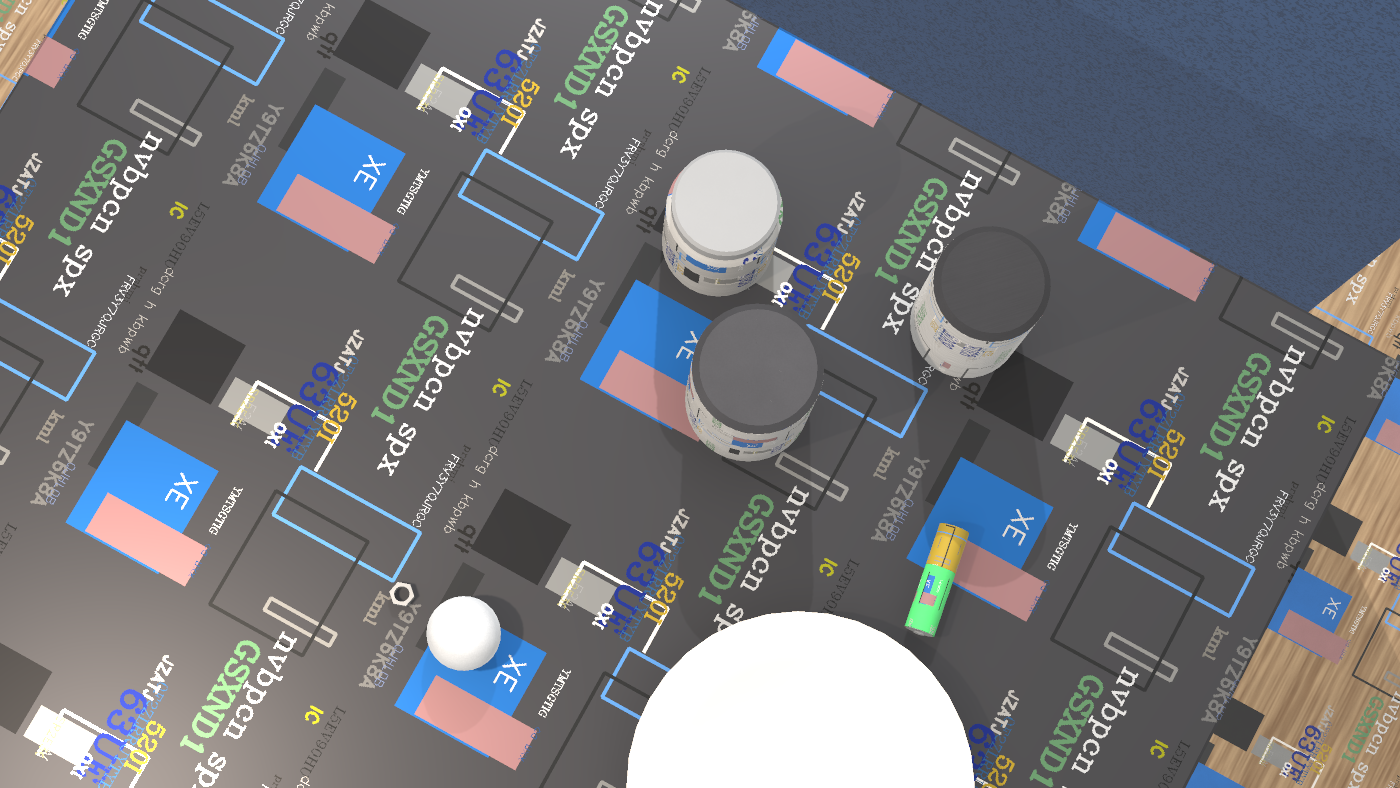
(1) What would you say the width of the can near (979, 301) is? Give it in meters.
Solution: 0.06
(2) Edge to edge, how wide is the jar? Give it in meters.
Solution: 0.06
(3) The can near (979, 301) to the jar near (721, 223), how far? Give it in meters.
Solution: 0.15
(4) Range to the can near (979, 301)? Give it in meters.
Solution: 1.59
